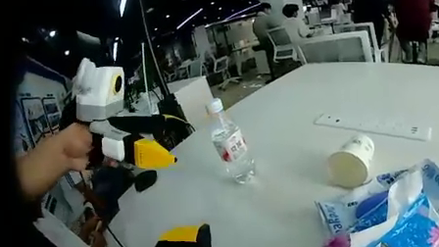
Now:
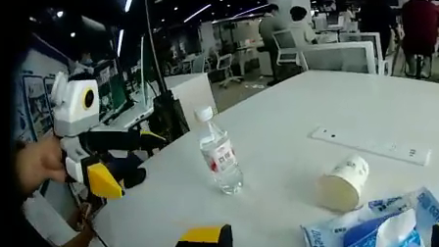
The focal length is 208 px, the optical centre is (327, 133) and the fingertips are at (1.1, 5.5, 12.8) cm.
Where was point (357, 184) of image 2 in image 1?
[365, 158]
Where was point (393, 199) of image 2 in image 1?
[400, 172]
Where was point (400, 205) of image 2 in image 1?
[406, 173]
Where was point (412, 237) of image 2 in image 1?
[420, 200]
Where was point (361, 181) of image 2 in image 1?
[368, 156]
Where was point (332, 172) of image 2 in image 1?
[340, 150]
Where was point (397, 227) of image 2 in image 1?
[405, 188]
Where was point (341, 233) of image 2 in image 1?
[353, 207]
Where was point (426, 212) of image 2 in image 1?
[432, 181]
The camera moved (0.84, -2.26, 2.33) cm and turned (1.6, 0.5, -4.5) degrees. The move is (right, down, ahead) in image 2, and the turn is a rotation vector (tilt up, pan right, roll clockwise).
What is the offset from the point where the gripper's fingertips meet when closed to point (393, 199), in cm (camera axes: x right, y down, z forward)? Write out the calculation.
In image 1: (400, 172)
Lens distortion: too large to triangulate
Depth: about 32.2 cm
Right of the camera: about 11.0 cm
Down from the camera: about 10.9 cm
From the fingertips = (right, down, depth) - fingertips = (11.0, 10.9, 32.2) - (1.1, 5.5, 12.8) = (9.9, 5.4, 19.4) cm
Between the fingers? no
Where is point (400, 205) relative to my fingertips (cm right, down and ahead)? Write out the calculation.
In image 1: (406, 173)
Lens distortion: too large to triangulate
Depth: about 30.7 cm
Right of the camera: about 11.7 cm
Down from the camera: about 11.5 cm
From the fingertips = (right, down, depth) - fingertips = (11.7, 11.5, 30.7) - (1.1, 5.5, 12.8) = (10.6, 6.0, 17.9) cm
Between the fingers? no
